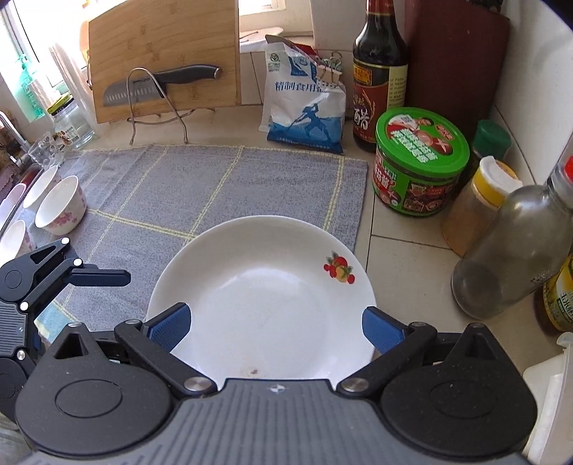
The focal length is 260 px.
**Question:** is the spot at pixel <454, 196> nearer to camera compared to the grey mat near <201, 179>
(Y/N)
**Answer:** Y

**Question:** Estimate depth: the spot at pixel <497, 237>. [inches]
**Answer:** I'd say 5.6 in.

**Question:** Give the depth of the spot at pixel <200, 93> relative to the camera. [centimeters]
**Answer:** The depth is 35.8 cm.

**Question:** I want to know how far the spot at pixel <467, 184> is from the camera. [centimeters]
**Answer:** The camera is 20.4 cm from the spot at pixel <467, 184>.

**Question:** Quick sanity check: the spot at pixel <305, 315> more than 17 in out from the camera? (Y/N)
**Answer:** N

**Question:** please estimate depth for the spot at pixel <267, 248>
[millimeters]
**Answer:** Roughly 228 mm.

